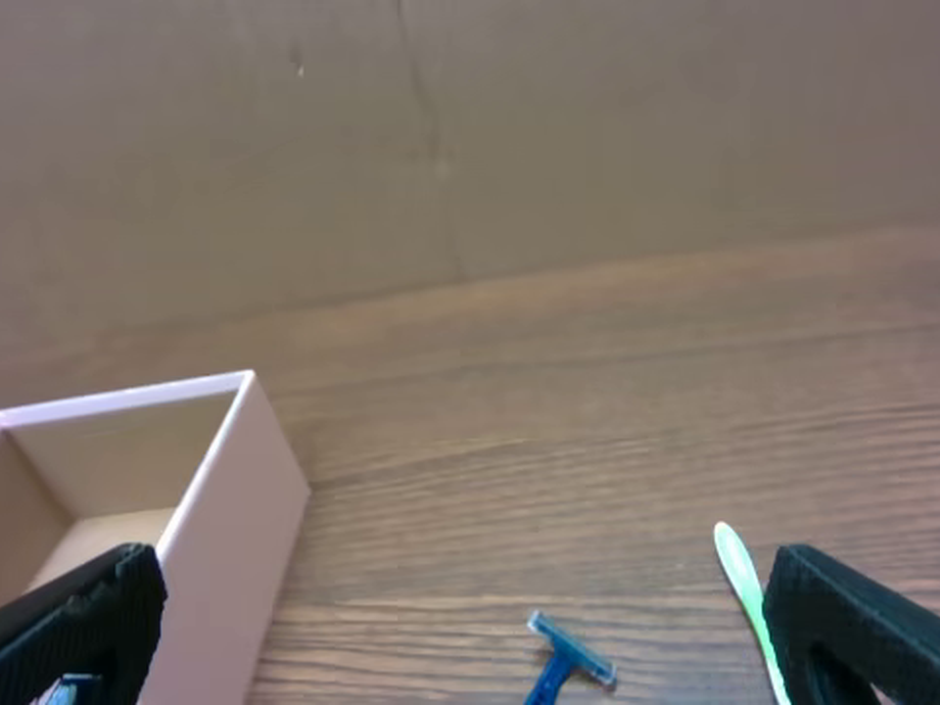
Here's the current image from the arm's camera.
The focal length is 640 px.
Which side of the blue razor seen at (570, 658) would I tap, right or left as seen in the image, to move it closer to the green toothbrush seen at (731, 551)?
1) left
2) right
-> 1) left
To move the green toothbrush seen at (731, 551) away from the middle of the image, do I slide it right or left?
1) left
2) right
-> 2) right
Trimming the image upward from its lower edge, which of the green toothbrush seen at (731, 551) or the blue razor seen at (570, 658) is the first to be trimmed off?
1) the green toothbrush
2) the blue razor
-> 2) the blue razor
